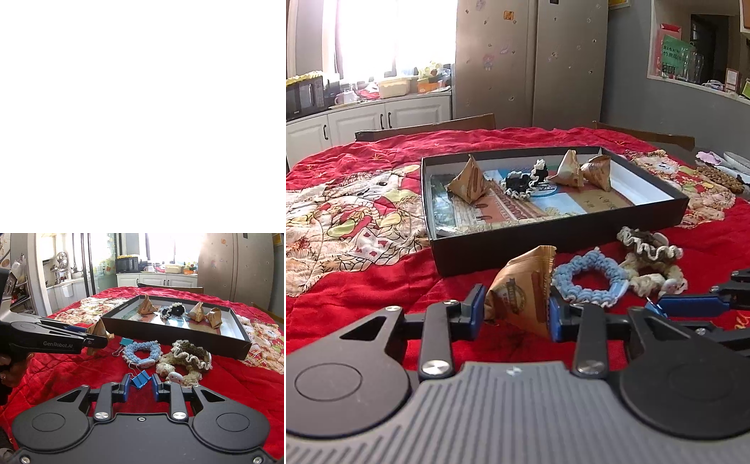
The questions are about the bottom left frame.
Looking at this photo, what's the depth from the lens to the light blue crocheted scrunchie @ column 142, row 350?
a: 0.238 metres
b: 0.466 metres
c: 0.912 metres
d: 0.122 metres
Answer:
a
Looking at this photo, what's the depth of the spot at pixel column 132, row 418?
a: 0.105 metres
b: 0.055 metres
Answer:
b
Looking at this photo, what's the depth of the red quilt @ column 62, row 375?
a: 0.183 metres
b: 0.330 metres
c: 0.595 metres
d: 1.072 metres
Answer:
a
